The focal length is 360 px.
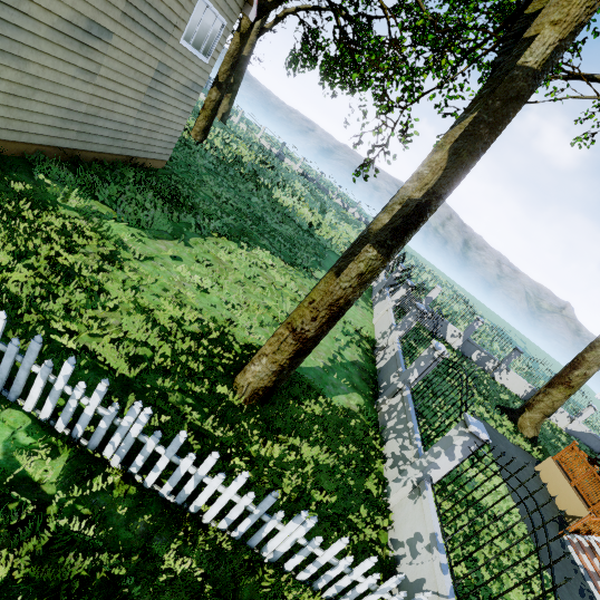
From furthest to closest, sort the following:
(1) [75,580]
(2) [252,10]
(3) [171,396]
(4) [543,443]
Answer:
(4) [543,443]
(2) [252,10]
(3) [171,396]
(1) [75,580]

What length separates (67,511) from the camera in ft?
12.1

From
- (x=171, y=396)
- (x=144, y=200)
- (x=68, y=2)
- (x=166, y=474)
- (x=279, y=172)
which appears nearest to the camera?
(x=166, y=474)

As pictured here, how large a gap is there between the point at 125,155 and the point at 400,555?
520 inches

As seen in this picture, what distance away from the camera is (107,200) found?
30.5 ft

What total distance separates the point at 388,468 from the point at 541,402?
41.3 feet

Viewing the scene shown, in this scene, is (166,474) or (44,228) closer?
(166,474)

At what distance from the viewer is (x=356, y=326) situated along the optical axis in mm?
13704

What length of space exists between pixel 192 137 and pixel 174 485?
880 inches

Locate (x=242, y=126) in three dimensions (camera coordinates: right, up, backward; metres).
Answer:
(-7.23, 22.06, -47.18)

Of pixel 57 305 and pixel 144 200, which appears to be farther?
pixel 144 200

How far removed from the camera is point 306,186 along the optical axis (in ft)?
132

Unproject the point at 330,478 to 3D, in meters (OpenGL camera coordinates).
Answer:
(0.55, -3.17, -6.13)

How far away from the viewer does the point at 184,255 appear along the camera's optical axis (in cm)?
970

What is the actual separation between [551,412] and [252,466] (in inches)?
641

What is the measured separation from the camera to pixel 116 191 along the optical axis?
10.1 meters

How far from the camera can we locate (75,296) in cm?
612

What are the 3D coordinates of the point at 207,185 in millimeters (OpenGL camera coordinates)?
(-4081, 5068, -16444)

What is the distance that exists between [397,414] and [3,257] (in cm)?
823

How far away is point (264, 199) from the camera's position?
22151 mm

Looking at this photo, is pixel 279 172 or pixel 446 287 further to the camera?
pixel 446 287

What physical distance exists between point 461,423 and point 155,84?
12.3m

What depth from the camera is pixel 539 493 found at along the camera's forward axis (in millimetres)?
11848
